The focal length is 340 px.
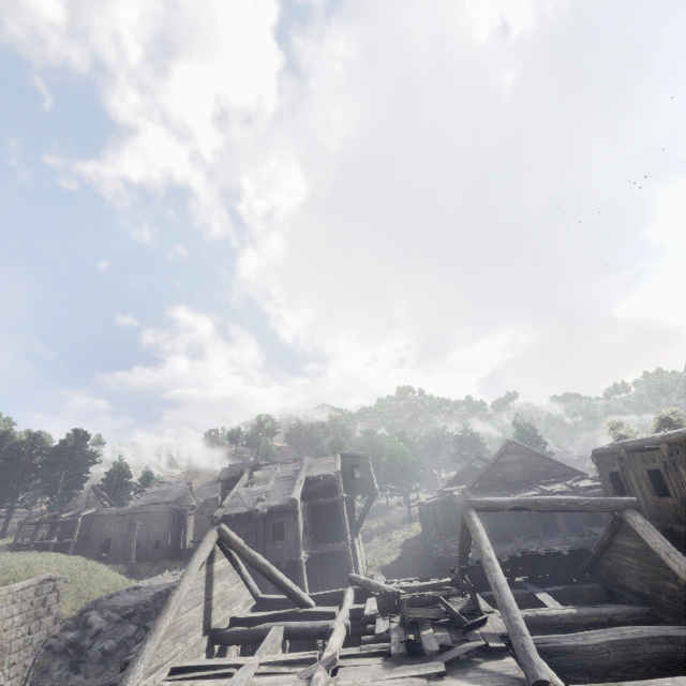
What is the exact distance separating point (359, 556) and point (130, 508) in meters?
33.1

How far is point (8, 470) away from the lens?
52469mm

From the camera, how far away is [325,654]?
8969 mm

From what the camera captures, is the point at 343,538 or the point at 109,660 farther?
the point at 343,538

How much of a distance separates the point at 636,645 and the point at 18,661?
827 inches

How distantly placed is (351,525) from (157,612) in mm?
13532

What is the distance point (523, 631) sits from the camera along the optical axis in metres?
7.64

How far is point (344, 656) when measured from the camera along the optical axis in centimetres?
889

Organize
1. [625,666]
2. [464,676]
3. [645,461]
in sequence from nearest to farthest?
[464,676] < [625,666] < [645,461]

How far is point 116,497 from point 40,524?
3125 cm

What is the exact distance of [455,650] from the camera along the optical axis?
27.5 feet

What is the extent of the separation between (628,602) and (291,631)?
422 inches

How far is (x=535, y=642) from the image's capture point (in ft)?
28.0

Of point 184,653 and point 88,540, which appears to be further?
point 88,540

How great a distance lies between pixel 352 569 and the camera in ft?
69.7

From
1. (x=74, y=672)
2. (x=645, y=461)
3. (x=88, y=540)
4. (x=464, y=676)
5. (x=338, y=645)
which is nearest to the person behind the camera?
(x=464, y=676)

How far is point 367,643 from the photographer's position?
9.52 m

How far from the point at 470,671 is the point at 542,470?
2030 centimetres

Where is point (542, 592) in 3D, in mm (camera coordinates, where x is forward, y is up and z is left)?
(11883, -8634, -6925)

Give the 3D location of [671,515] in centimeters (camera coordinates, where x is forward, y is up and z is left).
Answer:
(1219, -611, -1167)

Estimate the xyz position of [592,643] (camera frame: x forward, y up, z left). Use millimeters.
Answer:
(8133, -7129, -5909)

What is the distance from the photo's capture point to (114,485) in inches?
2680

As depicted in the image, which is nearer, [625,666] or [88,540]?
[625,666]
